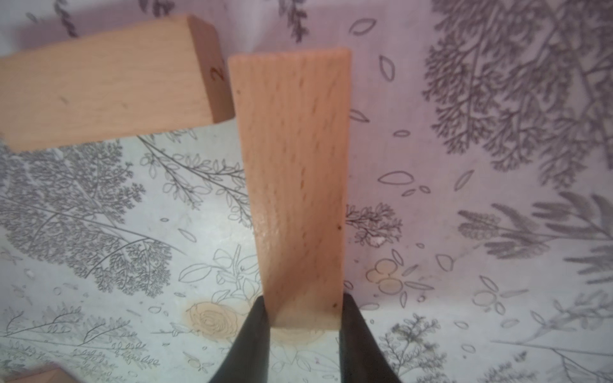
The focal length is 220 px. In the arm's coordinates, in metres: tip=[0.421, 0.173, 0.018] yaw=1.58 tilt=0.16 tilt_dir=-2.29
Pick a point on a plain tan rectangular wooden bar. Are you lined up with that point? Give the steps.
Plain tan rectangular wooden bar: pixel (135, 80)
Where the gripper would land: (304, 310)
Error right in the image ≈ -0.044 m
Error up in the image ≈ 0.085 m
Image right, in the arm's axes = (cos(yaw), sin(yaw)) = (cos(1.58), sin(1.58)) = (-0.009, 1.000)
Image up, in the arm's axes = (-sin(yaw), cos(yaw)) = (-1.000, -0.009)
Move = error right · image right + error up · image up = -0.044 · (-0.009, 1.000) + 0.085 · (-1.000, -0.009) = (-0.085, -0.045) m
Goal = tip + move = (0.421, 0.173) + (-0.085, -0.045) = (0.336, 0.128) m
Distance to move = √((-0.085)² + (-0.045)²) = 0.096 m
Lined up (within 0.02 m)? 0.096 ≥ 0.02, so no
